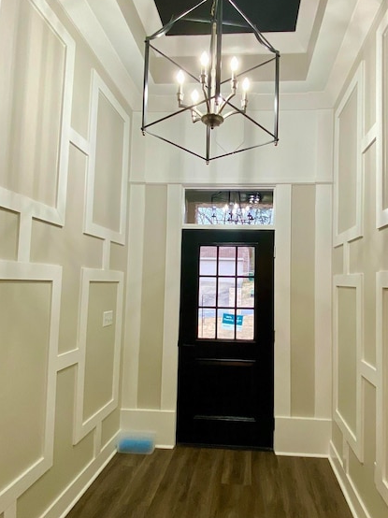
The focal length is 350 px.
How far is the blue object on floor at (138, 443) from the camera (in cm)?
305.3
